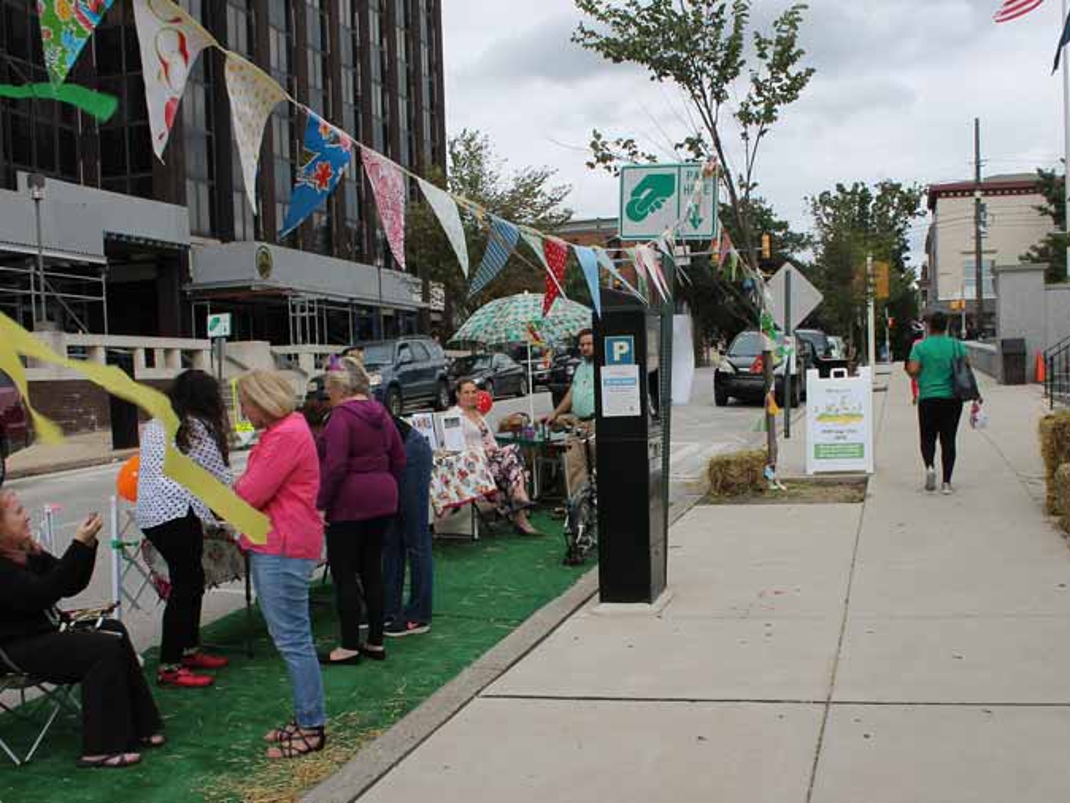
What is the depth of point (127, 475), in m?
6.191
